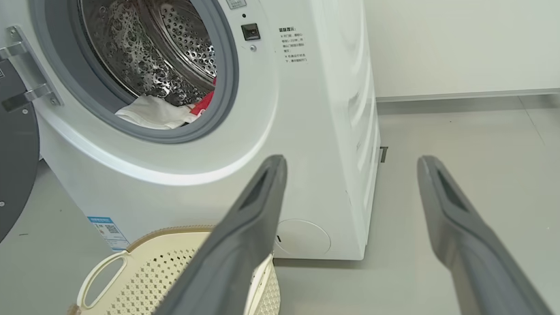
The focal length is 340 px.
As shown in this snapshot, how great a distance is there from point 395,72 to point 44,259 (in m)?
1.117

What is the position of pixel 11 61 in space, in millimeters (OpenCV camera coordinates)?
(-419, -151, 596)

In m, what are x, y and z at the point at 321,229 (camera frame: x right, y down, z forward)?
(0.079, 0.134, 0.633)

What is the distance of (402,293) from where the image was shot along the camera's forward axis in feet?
1.964

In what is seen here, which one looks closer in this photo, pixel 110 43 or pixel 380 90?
pixel 110 43

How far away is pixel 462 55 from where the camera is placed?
0.945m

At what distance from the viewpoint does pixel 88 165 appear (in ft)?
2.291

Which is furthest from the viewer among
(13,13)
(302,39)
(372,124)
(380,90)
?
(380,90)

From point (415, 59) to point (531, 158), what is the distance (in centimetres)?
44.2

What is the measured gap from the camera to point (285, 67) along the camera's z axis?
0.465 m

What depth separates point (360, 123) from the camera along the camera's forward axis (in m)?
0.662

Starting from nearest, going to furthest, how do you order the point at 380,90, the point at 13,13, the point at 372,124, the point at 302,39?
the point at 302,39 < the point at 13,13 < the point at 372,124 < the point at 380,90

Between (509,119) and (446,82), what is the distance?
24.3cm

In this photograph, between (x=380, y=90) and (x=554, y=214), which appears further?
(x=380, y=90)

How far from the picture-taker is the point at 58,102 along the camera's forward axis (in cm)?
65.3

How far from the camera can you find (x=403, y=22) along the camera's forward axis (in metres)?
0.944

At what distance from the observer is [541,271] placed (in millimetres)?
549

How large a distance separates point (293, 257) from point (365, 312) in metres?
0.183

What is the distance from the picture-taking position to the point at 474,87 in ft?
3.246

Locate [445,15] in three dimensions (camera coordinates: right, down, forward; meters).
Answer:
(0.468, -0.407, 0.896)

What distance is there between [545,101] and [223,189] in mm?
1111

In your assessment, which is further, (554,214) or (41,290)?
(41,290)

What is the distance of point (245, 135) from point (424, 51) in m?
0.698
